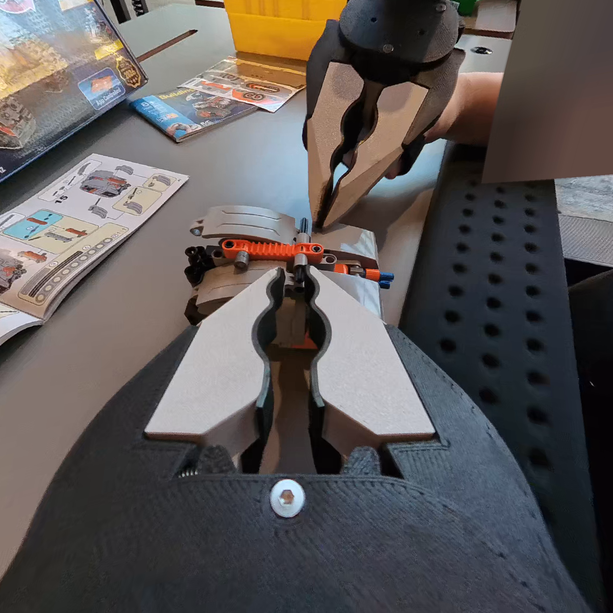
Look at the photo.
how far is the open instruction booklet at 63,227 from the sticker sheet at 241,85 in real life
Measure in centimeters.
32.4 cm.
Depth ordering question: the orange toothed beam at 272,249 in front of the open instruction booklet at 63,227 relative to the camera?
Yes.
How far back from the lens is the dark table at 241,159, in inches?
12.3 in.
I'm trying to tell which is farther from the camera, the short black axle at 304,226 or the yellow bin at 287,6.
The yellow bin.
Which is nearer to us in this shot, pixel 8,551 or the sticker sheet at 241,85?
Pixel 8,551.
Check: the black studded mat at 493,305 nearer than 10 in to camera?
Yes.
